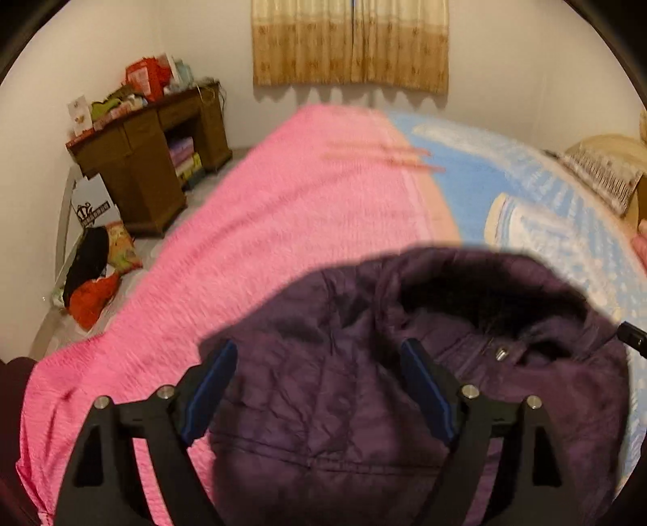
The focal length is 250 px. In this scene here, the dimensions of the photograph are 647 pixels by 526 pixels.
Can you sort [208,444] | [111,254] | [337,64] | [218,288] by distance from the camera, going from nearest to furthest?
[208,444] → [218,288] → [111,254] → [337,64]

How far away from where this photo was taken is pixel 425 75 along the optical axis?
119.4 centimetres

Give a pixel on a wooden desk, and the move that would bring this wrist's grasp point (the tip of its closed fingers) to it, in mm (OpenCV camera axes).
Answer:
(150, 162), offset (-897, -644, 858)

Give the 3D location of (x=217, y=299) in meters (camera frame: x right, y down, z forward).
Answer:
(-0.097, 0.021, 0.224)

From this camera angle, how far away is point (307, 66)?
1.297 metres

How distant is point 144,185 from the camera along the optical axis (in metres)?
1.000

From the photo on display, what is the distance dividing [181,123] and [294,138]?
138.7 centimetres

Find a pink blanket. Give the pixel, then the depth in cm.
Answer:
(263, 227), 29.7 cm

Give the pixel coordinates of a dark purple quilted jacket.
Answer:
[364,405]

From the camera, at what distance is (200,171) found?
1.584 m

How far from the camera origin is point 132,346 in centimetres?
18.5

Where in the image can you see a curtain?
(352,41)

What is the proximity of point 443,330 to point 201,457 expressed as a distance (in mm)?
214

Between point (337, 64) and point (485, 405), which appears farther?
point (337, 64)

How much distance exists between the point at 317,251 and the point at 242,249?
85 millimetres

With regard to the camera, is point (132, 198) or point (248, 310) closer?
point (248, 310)

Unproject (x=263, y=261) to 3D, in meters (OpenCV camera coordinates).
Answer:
(-0.059, -0.016, 0.256)

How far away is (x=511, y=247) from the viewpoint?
0.278 metres

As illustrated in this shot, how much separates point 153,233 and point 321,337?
4.689 feet

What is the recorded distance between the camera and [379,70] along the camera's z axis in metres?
1.246

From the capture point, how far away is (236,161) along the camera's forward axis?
6.059 ft
